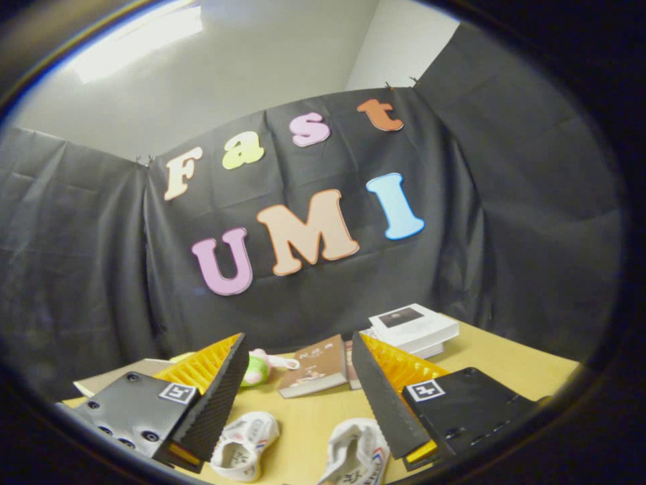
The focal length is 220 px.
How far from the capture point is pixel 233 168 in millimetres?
1136

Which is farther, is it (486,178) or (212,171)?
(212,171)

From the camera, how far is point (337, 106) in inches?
45.44

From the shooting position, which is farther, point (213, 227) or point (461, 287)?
point (213, 227)

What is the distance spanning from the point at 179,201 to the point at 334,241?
96.0 centimetres

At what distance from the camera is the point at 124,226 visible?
90.2cm

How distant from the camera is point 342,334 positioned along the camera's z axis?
0.884 meters

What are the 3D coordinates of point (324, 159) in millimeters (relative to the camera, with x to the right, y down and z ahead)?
(12, -496, 1087)

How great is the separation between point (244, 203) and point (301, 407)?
103.1 cm

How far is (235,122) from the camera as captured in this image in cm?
123.9

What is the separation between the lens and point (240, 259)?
0.990 m

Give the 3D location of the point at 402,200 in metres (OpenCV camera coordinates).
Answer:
(0.375, -0.229, 0.984)

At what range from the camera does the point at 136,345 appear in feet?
2.141

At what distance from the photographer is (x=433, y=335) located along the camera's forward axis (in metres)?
0.409

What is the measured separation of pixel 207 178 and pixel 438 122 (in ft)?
4.496

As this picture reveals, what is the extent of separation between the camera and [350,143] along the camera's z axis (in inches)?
42.44

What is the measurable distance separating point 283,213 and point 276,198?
0.108 m

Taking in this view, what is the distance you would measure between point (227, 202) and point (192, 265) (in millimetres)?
429

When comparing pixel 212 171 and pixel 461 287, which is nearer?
pixel 461 287

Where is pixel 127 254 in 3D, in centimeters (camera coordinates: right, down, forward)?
(-106.9, 6.5, 86.1)

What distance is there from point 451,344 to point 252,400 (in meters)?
0.560
